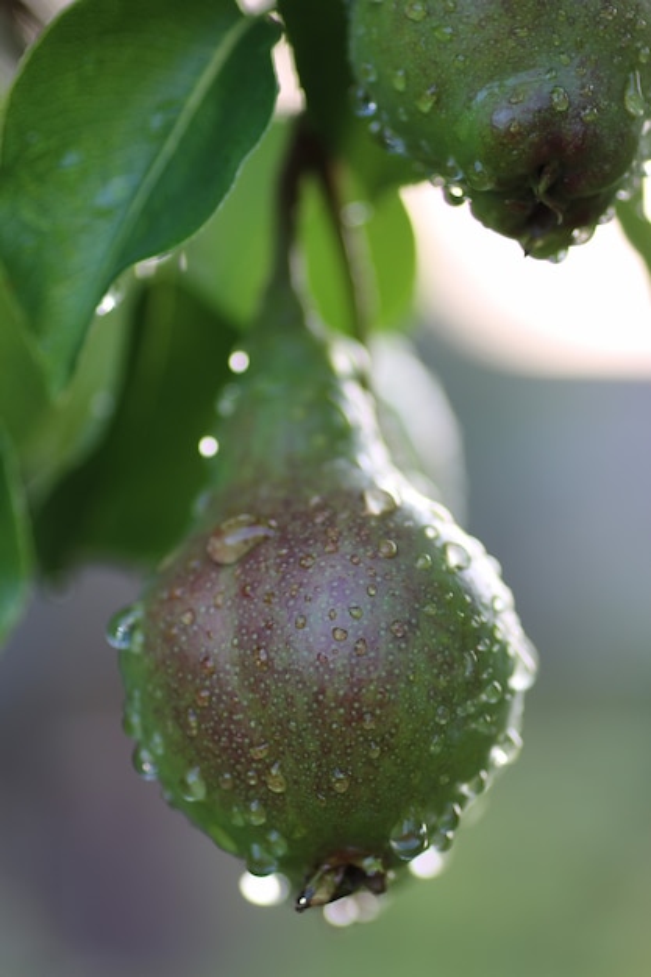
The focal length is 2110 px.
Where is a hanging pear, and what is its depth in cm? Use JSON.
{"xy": [319, 635], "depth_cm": 19.2}
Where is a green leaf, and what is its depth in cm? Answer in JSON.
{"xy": [145, 439], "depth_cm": 27.0}
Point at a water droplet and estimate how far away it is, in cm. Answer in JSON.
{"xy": [238, 539], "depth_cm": 20.2}
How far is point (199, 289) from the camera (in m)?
0.279
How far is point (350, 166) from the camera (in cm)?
23.8
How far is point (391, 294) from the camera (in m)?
0.294
